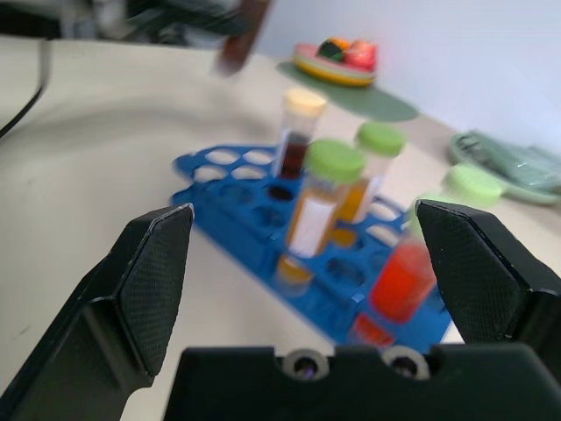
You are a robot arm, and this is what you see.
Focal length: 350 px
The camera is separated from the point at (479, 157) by 20 inches.
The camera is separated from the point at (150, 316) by 3 inches.
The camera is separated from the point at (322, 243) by 9 inches.
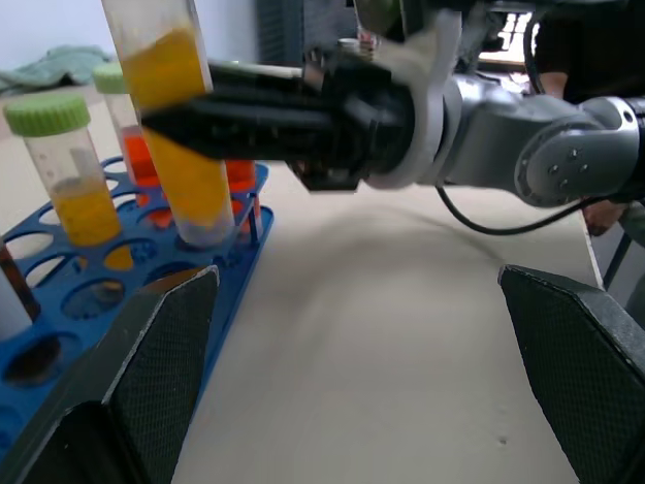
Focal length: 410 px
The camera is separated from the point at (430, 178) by 9 inches.
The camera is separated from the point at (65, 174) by 8 inches.
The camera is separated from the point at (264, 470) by 6 inches.
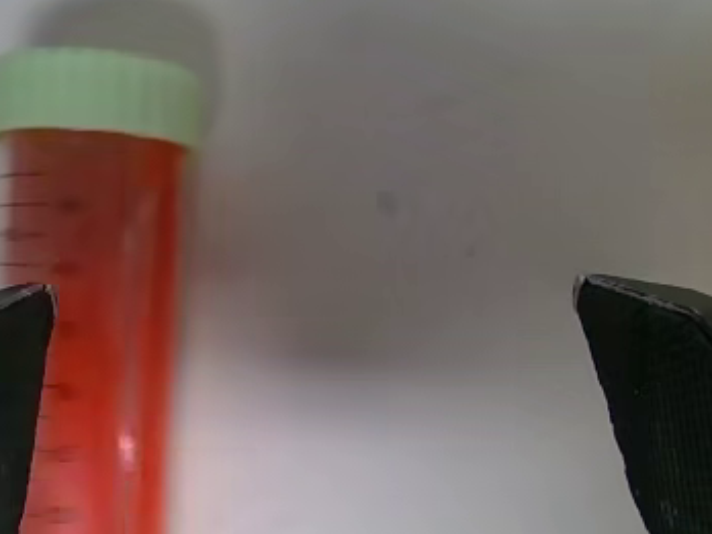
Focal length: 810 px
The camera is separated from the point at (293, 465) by 5 inches.
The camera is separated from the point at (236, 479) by 5 inches.
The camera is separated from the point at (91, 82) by 5 inches.
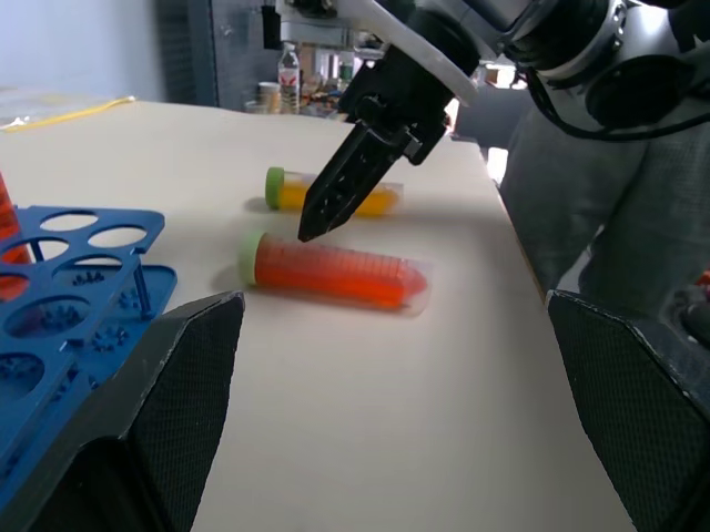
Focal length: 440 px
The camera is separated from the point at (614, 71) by 10 inches.
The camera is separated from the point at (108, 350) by 8 inches.
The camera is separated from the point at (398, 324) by 10 inches.
